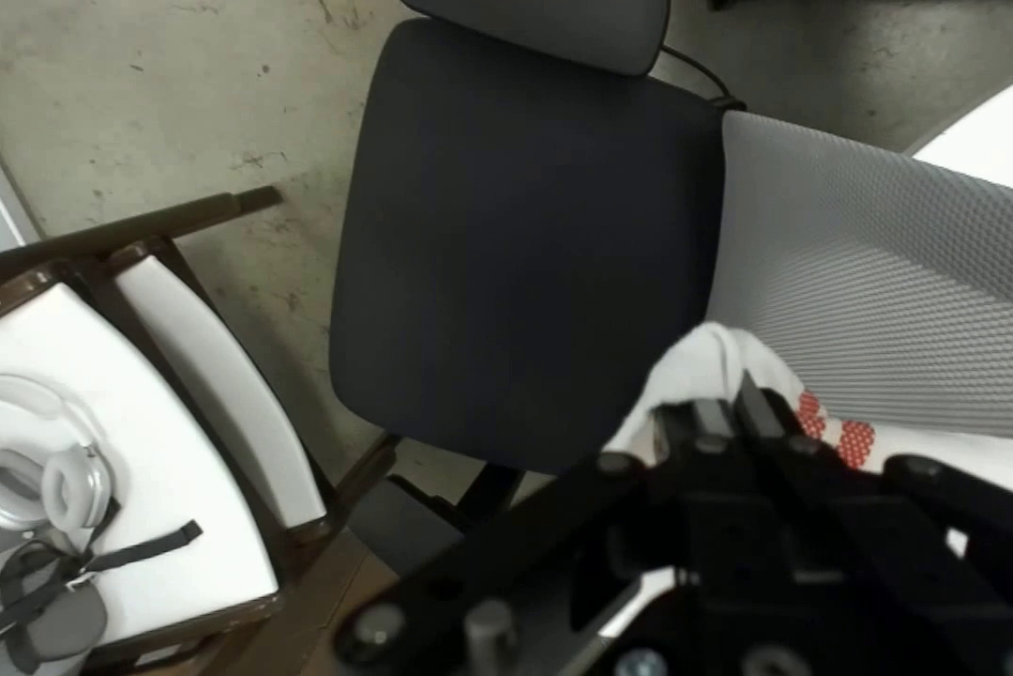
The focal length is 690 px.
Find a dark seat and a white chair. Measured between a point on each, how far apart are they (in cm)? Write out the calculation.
Dark seat: pixel (530, 236), depth ≈ 81.8 cm
White chair: pixel (165, 527), depth ≈ 82.4 cm
Difference across the image ≈ 55.8 cm
Depth difference = 82.4 - 81.8 = 0.6 cm
Straight-line distance = sqrt(difference across the image^2 + depth difference^2) = sqrt(55.8^2 + 0.6^2) = 55.8 cm
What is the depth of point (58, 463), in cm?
79.5
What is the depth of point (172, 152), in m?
1.380
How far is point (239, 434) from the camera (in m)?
0.916
